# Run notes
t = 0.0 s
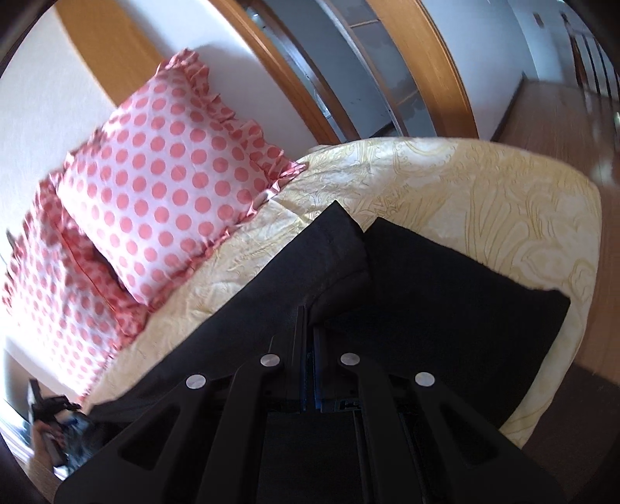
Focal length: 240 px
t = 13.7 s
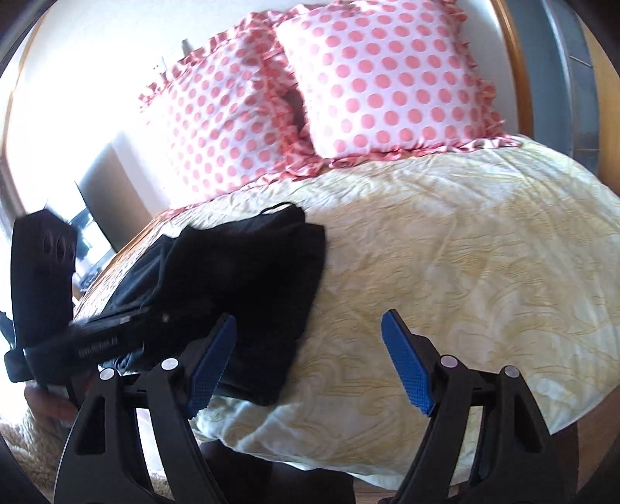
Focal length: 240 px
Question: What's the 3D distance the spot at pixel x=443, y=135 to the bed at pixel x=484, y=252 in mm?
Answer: 301 mm

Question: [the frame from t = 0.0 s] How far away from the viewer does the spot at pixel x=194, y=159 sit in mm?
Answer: 356 mm

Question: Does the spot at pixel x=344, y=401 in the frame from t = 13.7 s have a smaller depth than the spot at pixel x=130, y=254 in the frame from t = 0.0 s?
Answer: yes

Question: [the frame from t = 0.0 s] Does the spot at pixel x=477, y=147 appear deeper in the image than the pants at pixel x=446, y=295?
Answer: yes

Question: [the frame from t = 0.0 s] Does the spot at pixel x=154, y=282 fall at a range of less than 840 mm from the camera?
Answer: yes

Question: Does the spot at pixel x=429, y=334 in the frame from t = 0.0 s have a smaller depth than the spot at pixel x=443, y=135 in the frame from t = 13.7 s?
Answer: yes

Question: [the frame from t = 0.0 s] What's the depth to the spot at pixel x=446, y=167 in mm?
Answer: 207 mm

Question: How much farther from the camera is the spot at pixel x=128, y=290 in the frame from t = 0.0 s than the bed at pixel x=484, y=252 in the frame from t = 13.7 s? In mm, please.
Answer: 226 mm

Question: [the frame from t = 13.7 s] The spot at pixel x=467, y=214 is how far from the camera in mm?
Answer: 220 mm

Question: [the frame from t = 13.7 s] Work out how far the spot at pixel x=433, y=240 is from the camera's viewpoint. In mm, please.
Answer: 209 mm

